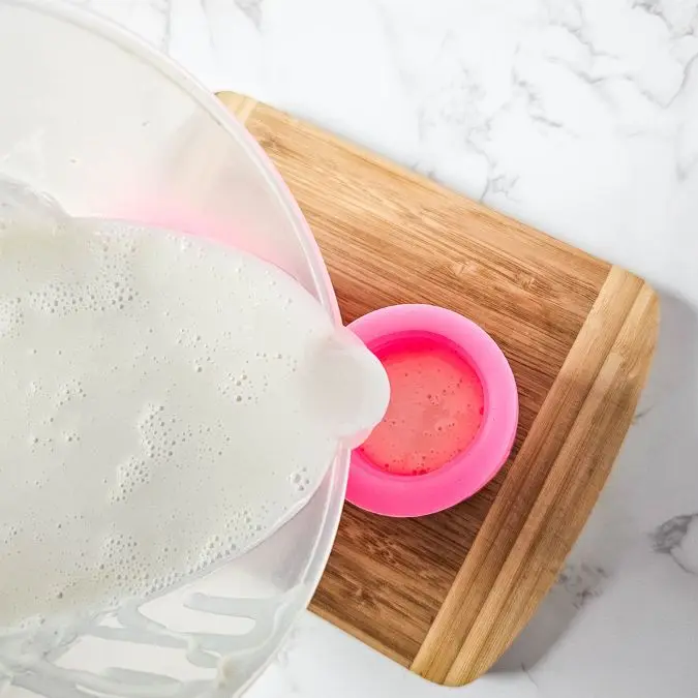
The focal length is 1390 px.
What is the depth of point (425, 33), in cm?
55.5
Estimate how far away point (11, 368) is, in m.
0.441
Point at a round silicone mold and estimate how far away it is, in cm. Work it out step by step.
Location: (432, 413)
Endpoints: (418, 514), (447, 311)
Apparent size = √((447 - 418)² + (514 - 311)²) = 205 px
Real size ≈ 7.1 cm
Depth = focal length × real size / apparent size = 1390 × 7.1 / 205 = 48.1 cm
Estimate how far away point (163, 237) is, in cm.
43.3
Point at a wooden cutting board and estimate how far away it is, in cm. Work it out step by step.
Location: (554, 370)
Endpoints: (434, 184), (505, 647)
Apparent size = √((505 - 434)² + (647 - 184)²) = 468 px
Real size ≈ 16.7 cm
Depth = focal length × real size / apparent size = 1390 × 16.7 / 468 = 49.6 cm
